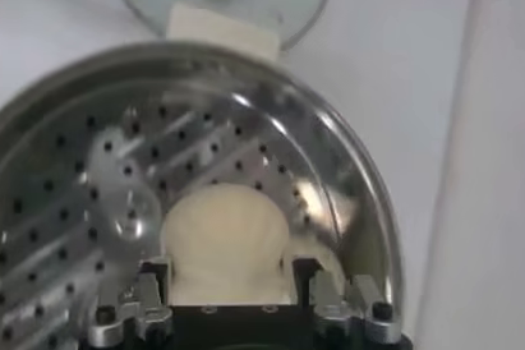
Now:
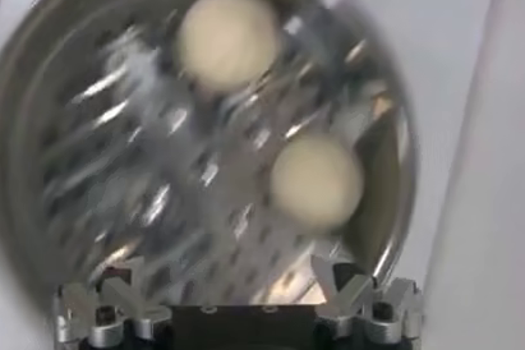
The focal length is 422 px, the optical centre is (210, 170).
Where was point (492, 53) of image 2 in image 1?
[460, 110]
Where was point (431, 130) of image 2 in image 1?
[407, 190]
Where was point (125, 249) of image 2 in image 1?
out of view
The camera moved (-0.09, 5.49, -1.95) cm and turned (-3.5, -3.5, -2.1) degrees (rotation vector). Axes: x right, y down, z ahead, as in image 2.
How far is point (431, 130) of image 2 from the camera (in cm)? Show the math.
Same point in image 1: (407, 190)
Lens distortion: small
Corrected for the turn = (407, 190) rotated by (3.5, 3.5, 2.1) degrees = (439, 172)
Parallax in y = 172 - 130 = 42 px
Pixels from centre = 172 - 170 = 2 px
Depth = (focal length * move down - pixels from centre * move ahead) / parallax = (422 * 5.49 - 2 * (-1.95)) / 42 = (2316.78 - (-3.9)) / 42 = 2320.68 / 42 = 55.3 cm
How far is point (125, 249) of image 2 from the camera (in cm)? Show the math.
Same point in image 1: out of view, so can't triangulate
Depth by eye ≈ 33.3 cm
